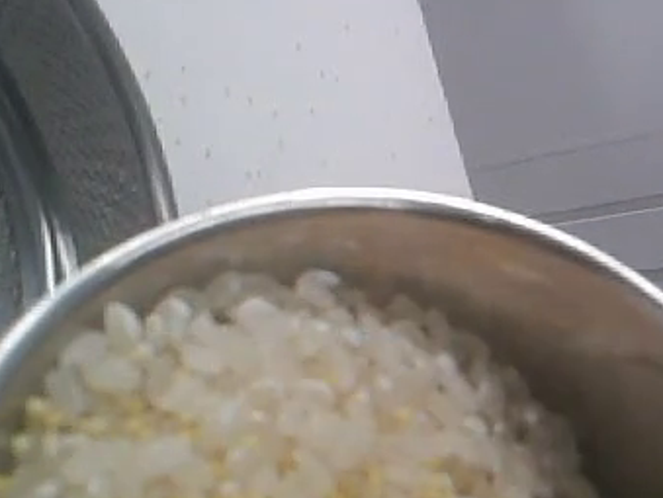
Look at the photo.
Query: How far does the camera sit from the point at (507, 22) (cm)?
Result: Around 88.1 cm
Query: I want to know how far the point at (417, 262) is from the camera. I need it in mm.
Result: Around 100 mm
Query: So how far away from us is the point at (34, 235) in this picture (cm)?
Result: Around 25.0 cm
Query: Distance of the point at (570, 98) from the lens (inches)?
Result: Around 34.2 in
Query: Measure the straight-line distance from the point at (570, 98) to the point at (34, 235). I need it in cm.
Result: Around 69.8 cm
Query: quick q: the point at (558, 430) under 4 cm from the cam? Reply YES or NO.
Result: NO
